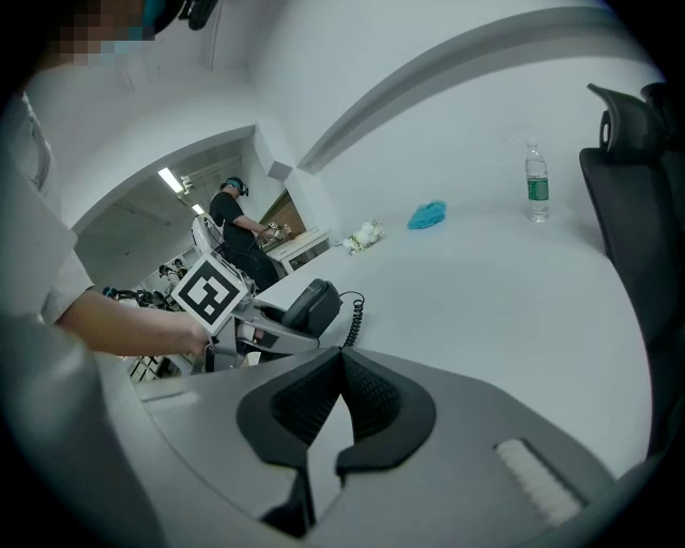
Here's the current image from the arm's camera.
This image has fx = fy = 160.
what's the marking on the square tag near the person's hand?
It has a blocky black-and-white fiducial pattern with a white border.
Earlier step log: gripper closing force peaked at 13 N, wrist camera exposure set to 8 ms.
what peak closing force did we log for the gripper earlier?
The gripper closing force peaked at 13 N.
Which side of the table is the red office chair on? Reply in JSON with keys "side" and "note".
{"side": "right", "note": "the chair is black, not red"}
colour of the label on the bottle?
Green
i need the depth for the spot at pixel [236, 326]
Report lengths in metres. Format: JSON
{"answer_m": 0.164}
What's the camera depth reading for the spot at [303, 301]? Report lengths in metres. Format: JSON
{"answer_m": 0.228}
